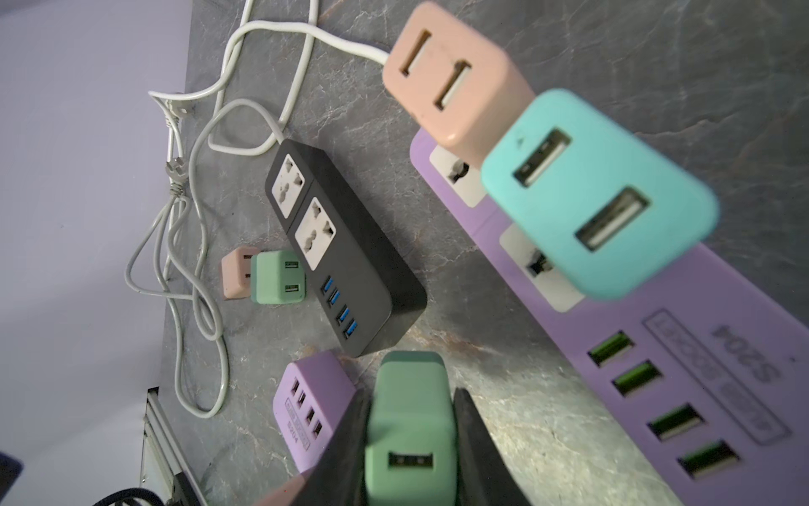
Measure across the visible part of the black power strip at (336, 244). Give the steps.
Real size ≈ 5.5 cm
Endpoints: (305, 267), (372, 218)
Size in pixels = sqrt((372 - 305)^2 + (267 - 218)^2) = 83 px
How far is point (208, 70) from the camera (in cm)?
43.1
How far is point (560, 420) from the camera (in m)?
0.123
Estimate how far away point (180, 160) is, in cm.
42.7
